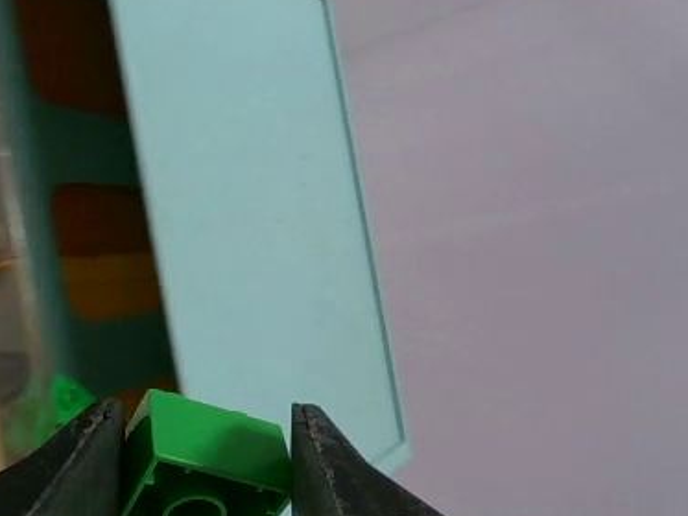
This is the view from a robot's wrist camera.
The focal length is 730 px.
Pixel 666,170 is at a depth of 0.822 m.
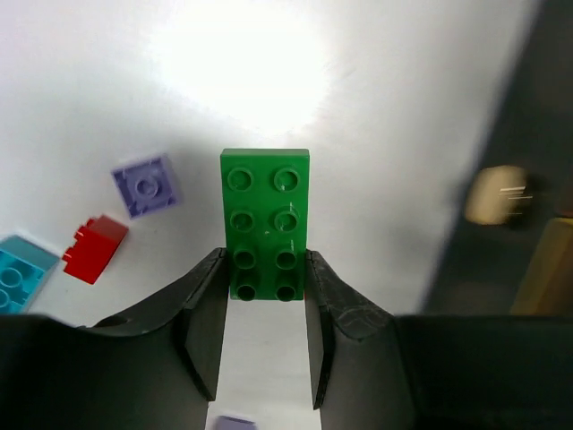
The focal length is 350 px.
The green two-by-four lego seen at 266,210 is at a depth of 0.137 m.
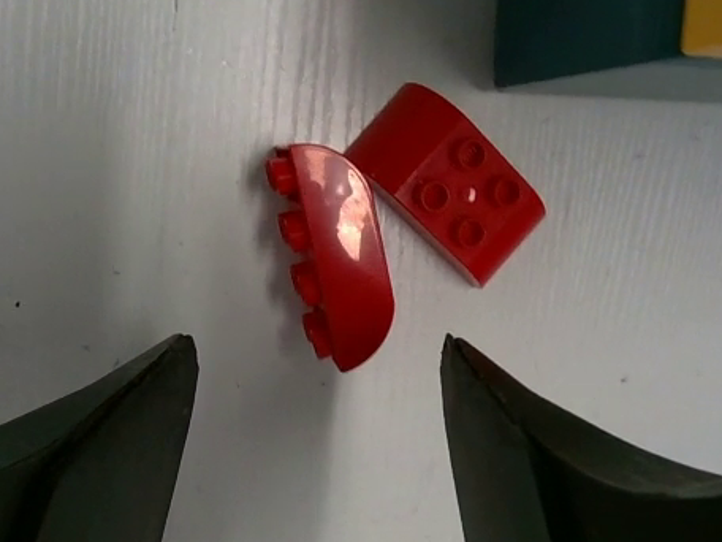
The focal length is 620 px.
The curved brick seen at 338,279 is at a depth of 0.164 m.
